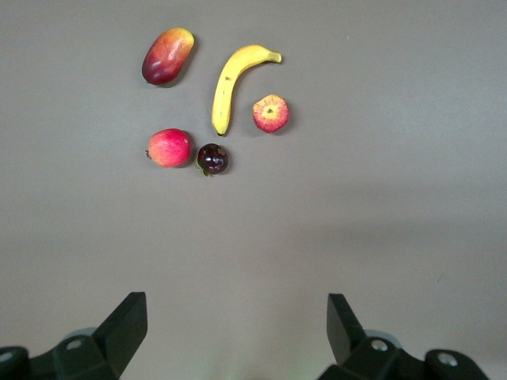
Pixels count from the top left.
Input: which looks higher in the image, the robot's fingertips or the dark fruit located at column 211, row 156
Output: The dark fruit located at column 211, row 156.
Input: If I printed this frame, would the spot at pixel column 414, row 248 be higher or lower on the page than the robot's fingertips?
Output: Higher.
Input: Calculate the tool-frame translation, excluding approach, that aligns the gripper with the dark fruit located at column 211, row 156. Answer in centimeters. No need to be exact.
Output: Left by 7 cm / up by 10 cm.
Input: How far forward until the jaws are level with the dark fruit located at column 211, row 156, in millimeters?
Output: 432 mm.
